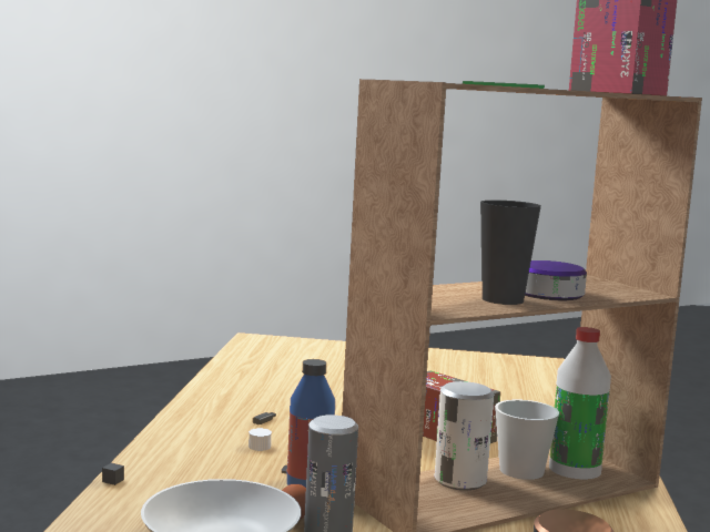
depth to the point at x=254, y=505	111 cm.
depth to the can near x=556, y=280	117 cm.
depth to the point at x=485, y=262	114 cm.
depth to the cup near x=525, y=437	125 cm.
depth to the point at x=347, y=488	105 cm.
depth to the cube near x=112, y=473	119 cm.
